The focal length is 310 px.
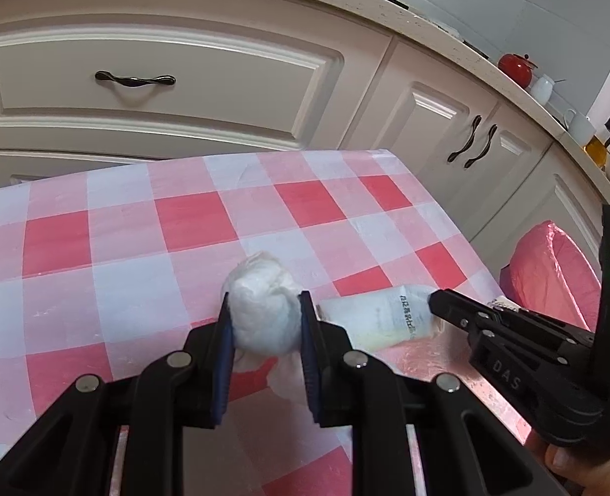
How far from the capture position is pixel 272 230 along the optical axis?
0.840ft

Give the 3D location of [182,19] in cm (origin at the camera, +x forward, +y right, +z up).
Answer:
(30.3, -15.6, 30.6)

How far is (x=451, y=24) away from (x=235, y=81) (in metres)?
0.98

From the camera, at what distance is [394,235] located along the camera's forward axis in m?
0.31

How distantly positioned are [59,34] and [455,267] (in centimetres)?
61.4

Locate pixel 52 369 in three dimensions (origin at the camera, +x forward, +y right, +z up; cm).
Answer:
(12.5, -14.5, -7.7)

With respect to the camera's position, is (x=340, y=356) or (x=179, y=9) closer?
(x=340, y=356)

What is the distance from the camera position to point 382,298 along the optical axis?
208 millimetres

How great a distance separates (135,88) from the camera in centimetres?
36.7

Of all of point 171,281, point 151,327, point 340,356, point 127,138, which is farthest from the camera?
point 127,138

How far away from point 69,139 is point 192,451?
52.2 cm

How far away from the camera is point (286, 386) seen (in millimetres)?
132

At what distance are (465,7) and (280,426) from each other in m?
1.32

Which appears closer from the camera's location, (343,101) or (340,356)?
(340,356)

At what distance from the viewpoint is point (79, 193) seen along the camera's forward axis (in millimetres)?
202

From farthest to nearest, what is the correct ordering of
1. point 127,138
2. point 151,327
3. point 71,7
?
point 127,138 → point 71,7 → point 151,327

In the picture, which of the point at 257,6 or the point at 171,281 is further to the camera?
the point at 257,6

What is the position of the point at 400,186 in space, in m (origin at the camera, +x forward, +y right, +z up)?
(0.378, 0.125, 0.077)

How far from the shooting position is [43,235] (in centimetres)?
16.7

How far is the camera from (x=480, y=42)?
0.89m

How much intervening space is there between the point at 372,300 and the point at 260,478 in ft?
0.45

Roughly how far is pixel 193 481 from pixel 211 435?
0.03m

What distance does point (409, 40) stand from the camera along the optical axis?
378 mm
